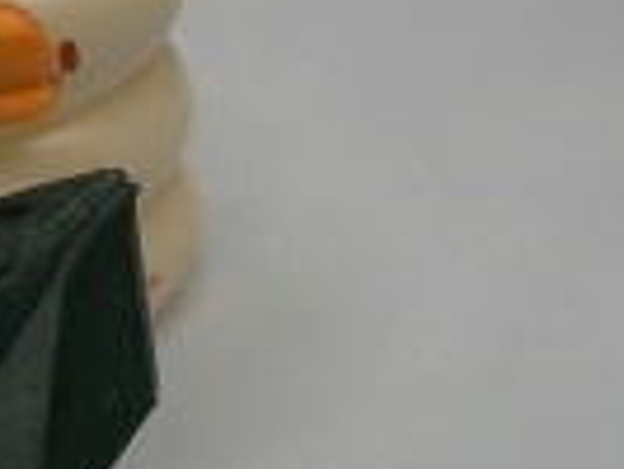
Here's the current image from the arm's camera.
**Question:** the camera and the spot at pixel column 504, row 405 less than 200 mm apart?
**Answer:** nope

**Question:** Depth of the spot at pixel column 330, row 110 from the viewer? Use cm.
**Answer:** 36.0

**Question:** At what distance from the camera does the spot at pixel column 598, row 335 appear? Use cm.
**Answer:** 26.3

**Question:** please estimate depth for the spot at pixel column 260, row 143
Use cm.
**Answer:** 34.1

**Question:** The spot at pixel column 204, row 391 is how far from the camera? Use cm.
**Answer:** 25.1

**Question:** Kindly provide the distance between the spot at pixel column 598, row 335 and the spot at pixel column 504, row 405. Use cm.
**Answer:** 3.8

